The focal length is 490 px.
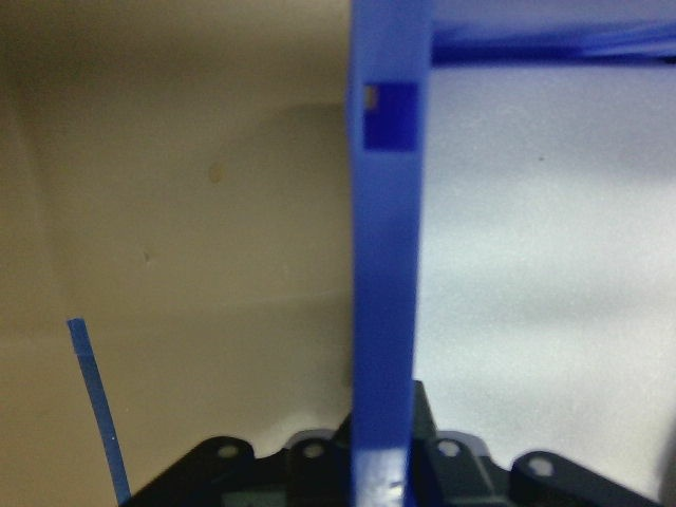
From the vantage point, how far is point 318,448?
0.116 meters

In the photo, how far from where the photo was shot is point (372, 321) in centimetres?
9.8

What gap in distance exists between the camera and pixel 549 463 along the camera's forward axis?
0.341ft

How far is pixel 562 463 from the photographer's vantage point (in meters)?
0.105

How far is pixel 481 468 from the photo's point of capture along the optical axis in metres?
0.106

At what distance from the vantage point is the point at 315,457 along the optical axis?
111 millimetres
